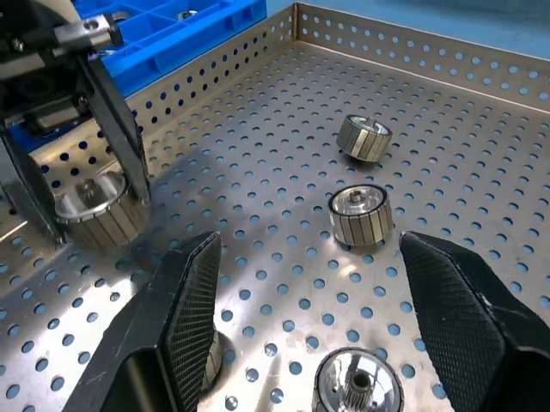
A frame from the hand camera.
Input: Is the point at x=438, y=55 nearer the camera than the point at x=91, y=262, or is it the reverse? Use a full sentence.
Output: For the point at x=438, y=55 versus the point at x=91, y=262, closer to the camera is the point at x=91, y=262.
Input: Checking: how far is the point at x=234, y=27 from the point at x=320, y=149? Use a full sentence.
Output: The straight-line distance between the point at x=234, y=27 and the point at x=320, y=149 is 157 millimetres.
Input: What's the camera depth reading for the point at x=140, y=52? Use a full sentence.
Output: Along the camera's viewing axis, the point at x=140, y=52 is 266 millimetres out.
Input: What's the distance to the point at x=31, y=284 from the camera position? Use a full sentence.
Output: From where the picture was taken, the point at x=31, y=284 is about 203 millimetres away.
Input: Who is nearer to the camera, the point at x=234, y=27 or the point at x=13, y=398? Use a full sentence.
Output: Comparing the point at x=234, y=27 and the point at x=13, y=398, the smaller distance from the camera belongs to the point at x=13, y=398.
Input: How much distance separates the camera from the point at x=320, y=149? Use a full sentence.
Output: The camera's distance to the point at x=320, y=149 comes out to 271 millimetres.
